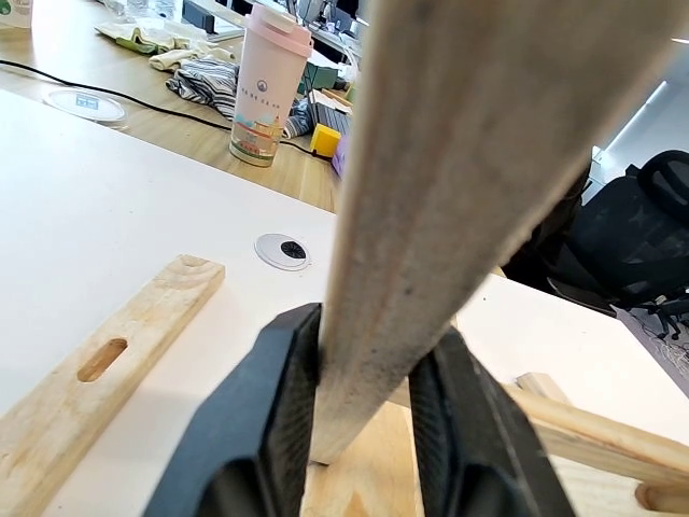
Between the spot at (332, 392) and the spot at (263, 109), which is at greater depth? spot at (263, 109)
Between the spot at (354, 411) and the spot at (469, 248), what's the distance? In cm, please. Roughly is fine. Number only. 7
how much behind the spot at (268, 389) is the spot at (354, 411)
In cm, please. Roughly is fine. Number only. 4
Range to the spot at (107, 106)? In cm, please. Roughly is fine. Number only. 37
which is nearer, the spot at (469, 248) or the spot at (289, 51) spot at (469, 248)
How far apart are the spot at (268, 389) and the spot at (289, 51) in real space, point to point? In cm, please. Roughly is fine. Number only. 46
